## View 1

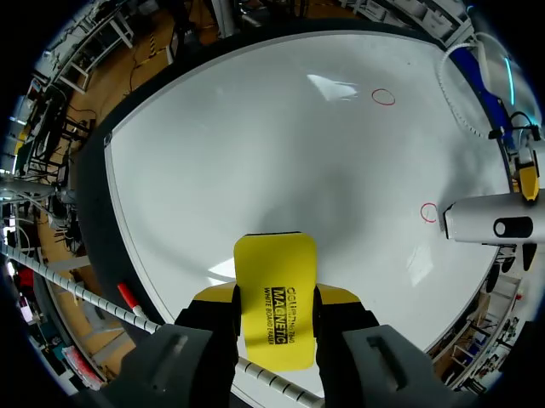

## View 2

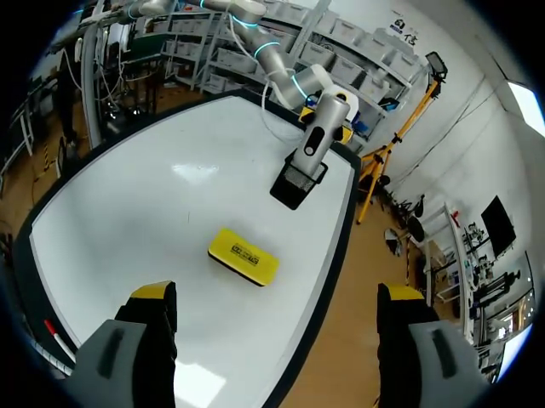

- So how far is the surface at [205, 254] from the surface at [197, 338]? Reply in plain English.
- Approximately 138 millimetres.
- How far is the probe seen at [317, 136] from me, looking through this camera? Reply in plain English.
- That's 267 millimetres.
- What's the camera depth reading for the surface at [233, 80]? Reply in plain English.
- The camera is 1893 millimetres from the surface at [233, 80].
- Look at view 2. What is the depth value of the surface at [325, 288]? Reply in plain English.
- Somewhere near 313 millimetres.
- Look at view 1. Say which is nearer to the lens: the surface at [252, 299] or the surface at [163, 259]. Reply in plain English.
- It's the surface at [252, 299].
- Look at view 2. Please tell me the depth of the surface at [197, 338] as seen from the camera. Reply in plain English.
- The camera is 187 millimetres from the surface at [197, 338].
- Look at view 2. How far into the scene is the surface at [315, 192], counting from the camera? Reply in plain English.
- The depth is 457 millimetres.
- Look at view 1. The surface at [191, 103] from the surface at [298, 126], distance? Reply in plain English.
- Approximately 131 millimetres.
